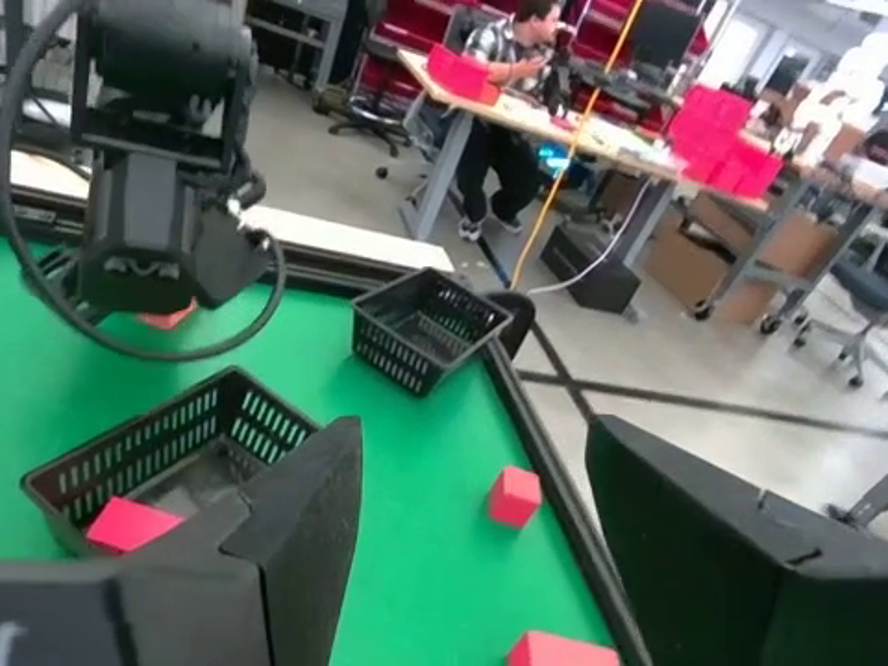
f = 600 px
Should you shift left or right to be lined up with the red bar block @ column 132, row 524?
Left.
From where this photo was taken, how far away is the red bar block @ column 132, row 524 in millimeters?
332mm.
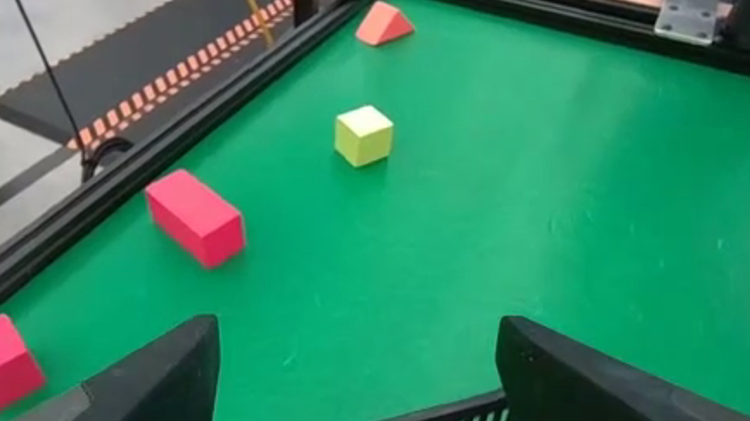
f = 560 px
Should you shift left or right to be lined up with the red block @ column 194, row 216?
Left.
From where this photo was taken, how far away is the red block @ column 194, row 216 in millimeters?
340mm.
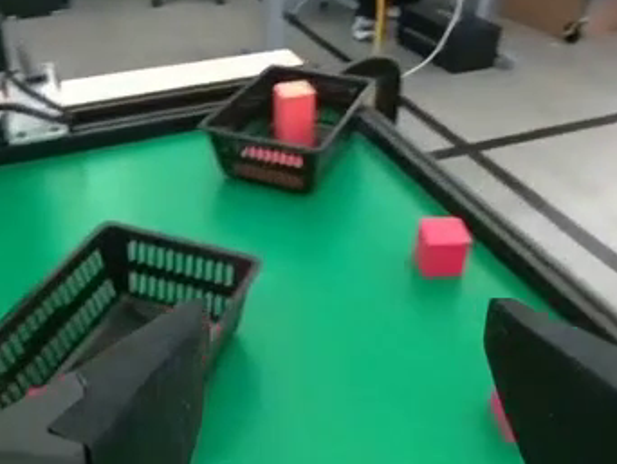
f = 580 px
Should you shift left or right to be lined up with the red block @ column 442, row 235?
Right.
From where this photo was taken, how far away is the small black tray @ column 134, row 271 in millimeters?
383mm.
